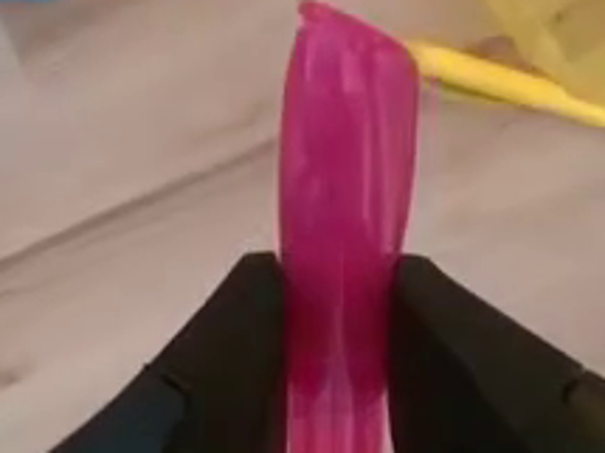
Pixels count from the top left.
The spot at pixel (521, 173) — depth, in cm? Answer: It's about 34.8cm away.
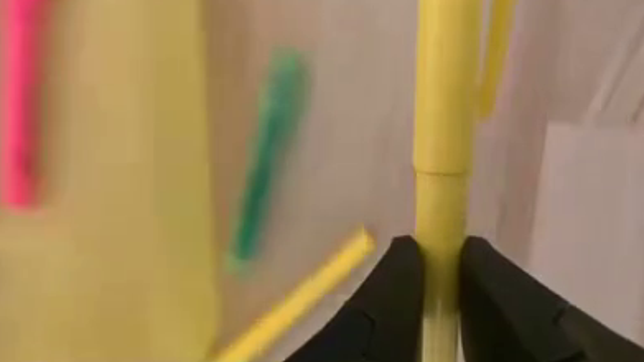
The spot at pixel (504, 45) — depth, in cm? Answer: It's about 19.8cm away.
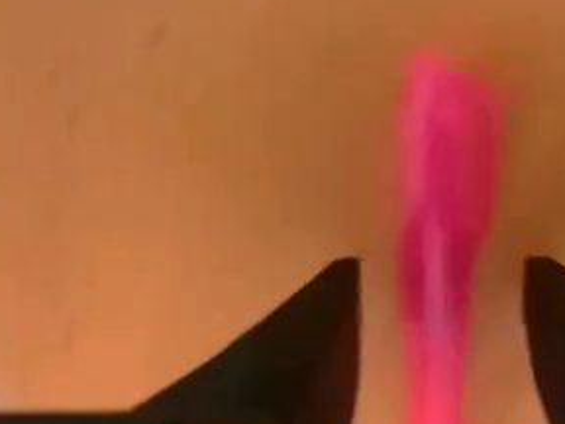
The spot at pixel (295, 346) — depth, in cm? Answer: It's about 7.5cm away.
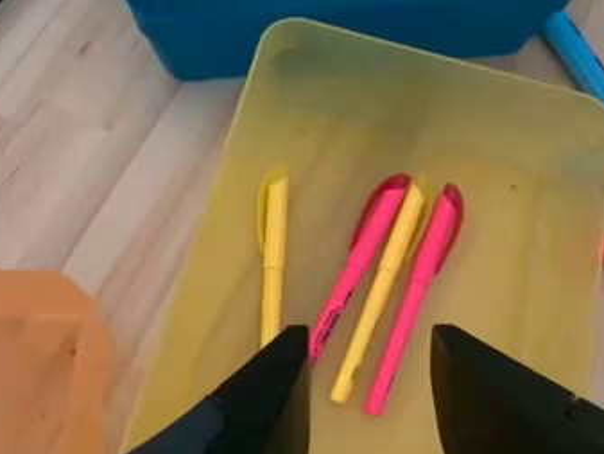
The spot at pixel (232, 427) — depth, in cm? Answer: It's about 6.6cm away.
